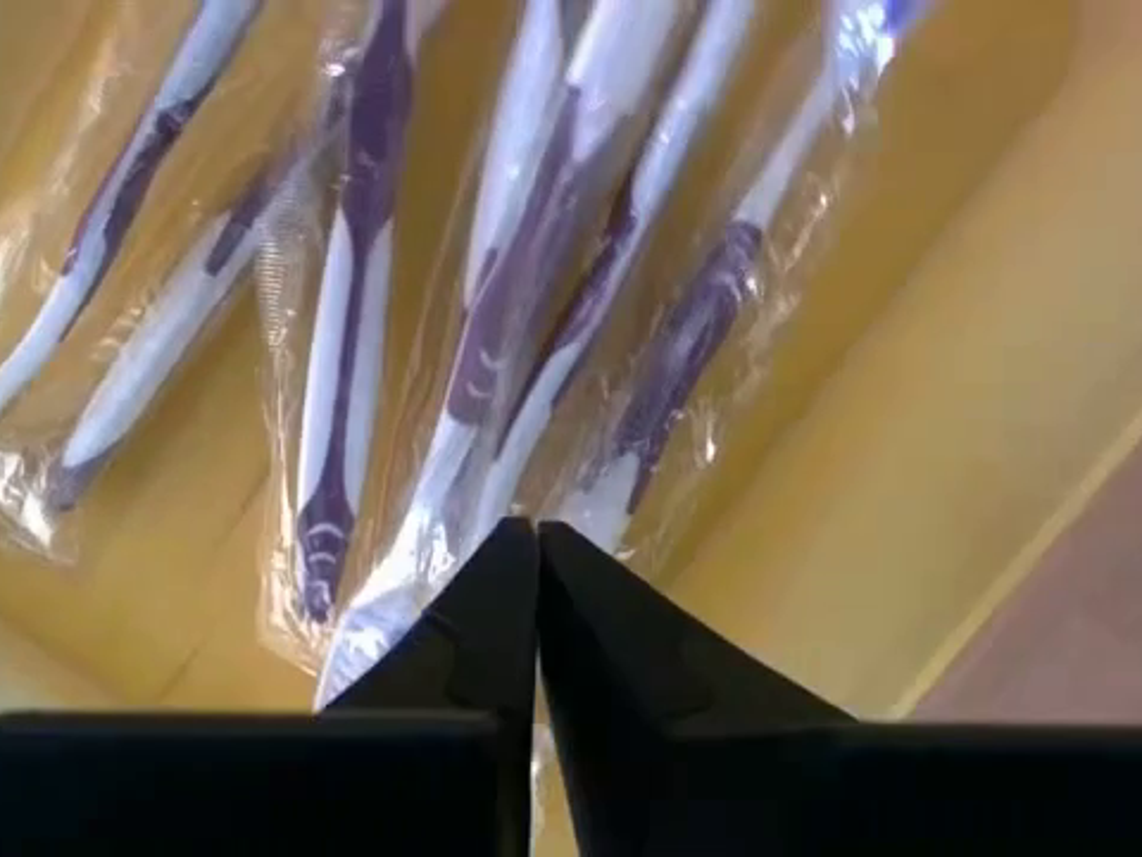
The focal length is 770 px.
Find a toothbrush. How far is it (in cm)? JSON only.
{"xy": [355, 274], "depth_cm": 13.7}
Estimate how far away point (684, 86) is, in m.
0.135
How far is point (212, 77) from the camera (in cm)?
13.0
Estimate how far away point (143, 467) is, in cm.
15.4
